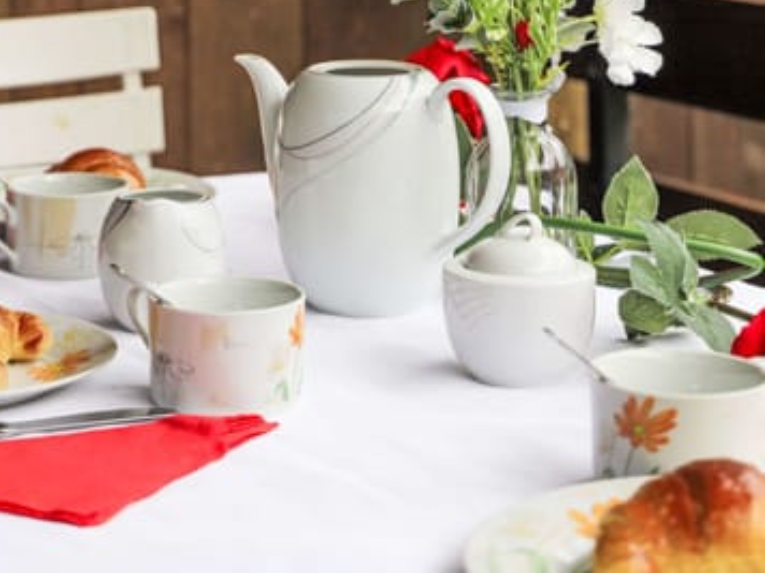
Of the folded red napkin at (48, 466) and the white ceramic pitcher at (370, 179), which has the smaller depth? The folded red napkin.
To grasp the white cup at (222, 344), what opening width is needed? 0.08m.
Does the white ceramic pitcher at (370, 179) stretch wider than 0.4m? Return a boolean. False
